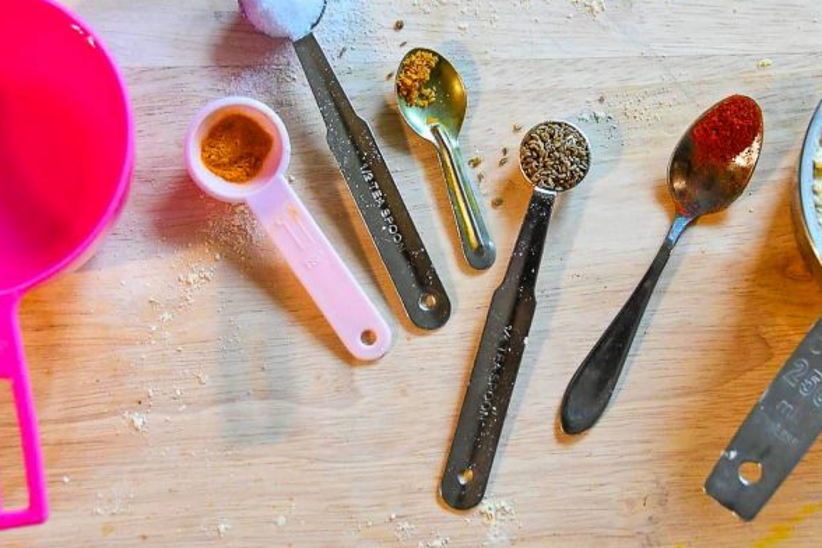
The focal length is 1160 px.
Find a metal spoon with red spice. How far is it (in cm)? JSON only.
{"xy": [695, 196], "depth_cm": 35.4}
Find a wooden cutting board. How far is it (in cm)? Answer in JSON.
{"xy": [246, 347], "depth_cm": 36.0}
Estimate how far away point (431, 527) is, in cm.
35.6
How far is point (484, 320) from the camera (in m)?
0.360
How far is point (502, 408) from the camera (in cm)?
35.4
